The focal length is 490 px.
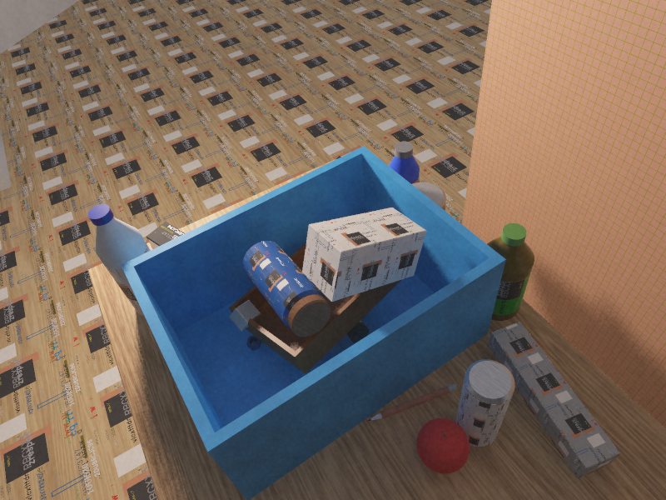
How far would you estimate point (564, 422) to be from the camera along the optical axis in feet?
1.937

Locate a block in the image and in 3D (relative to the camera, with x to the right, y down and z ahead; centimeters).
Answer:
(245, 314), at (-12.2, 8.9, 67.8)

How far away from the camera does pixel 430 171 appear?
2.138m

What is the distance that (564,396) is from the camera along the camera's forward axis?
61.2cm

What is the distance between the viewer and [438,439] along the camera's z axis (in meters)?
0.573

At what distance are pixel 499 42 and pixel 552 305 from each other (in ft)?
2.189

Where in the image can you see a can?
[484,401]

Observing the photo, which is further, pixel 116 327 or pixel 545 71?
pixel 545 71

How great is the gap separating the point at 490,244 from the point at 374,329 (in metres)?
0.213

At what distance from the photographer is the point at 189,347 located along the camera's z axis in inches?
29.82

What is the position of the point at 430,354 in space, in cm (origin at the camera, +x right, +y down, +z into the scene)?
(13.0, 13.8, 64.7)

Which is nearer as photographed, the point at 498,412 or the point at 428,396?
the point at 498,412

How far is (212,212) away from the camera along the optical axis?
2106 mm

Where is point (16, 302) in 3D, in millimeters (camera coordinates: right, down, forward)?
(-1216, 200, 1877)

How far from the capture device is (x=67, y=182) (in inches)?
92.76

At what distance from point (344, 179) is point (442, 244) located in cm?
19.5

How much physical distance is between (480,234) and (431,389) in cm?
83.6

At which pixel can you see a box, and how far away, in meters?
(553, 401), 0.609 meters

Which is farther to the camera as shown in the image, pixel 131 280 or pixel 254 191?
pixel 254 191

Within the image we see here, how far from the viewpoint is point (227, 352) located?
0.744 meters

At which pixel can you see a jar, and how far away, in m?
(286, 288), 0.599 m
